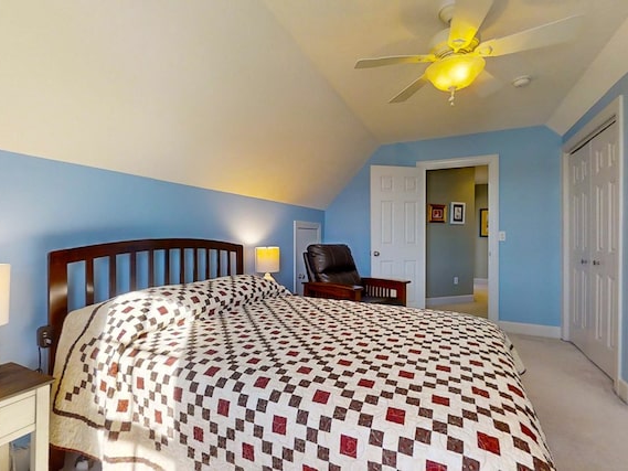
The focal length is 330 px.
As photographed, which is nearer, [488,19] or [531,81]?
[488,19]

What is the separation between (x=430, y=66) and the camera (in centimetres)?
187

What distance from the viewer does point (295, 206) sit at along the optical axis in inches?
156

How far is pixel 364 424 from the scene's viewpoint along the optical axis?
902 millimetres

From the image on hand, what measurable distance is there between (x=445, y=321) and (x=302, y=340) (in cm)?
81

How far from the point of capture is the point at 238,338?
4.85ft

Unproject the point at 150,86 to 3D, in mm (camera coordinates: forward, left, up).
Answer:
(1759, 870, 792)

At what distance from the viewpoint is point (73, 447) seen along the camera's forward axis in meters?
1.36

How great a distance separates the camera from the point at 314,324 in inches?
67.0

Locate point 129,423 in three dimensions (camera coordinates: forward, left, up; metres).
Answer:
(1.27, 0.71, -0.72)

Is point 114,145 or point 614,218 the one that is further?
point 614,218

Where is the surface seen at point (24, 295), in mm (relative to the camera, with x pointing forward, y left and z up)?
(1551, 1363, -281)

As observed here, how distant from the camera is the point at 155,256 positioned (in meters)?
2.20

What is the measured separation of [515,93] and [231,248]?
2870 mm

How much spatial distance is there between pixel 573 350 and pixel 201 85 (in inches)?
160

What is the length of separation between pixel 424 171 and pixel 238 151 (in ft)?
8.81

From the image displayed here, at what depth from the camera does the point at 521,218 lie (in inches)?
155

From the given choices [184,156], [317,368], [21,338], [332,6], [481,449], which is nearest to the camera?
[481,449]

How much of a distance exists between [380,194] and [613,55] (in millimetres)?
2373

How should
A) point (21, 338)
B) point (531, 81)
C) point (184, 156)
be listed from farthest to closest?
point (531, 81)
point (184, 156)
point (21, 338)

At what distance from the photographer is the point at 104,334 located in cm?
142

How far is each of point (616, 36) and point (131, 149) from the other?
309 cm

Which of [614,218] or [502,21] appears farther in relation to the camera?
[614,218]
